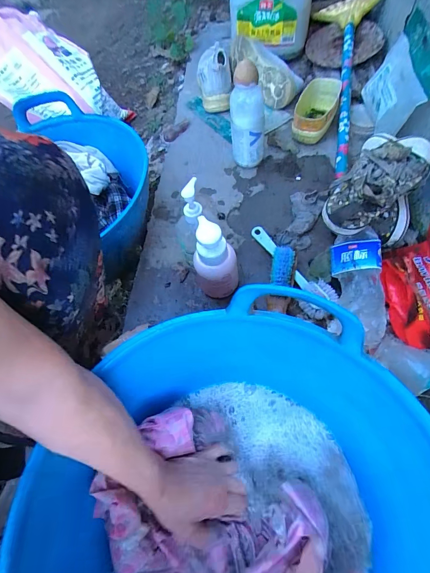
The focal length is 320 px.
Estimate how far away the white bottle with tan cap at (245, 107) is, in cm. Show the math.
Endpoints: (245, 59), (249, 168)
Physical span ≈ 21.4 cm
Span in pixels = √((249 − 245)² + (168 − 59)²) = 109 px
Distance from the camera = focal length × physical span ÷ span in pixels = 320 × 21.4 ÷ 109 = 62.8 cm
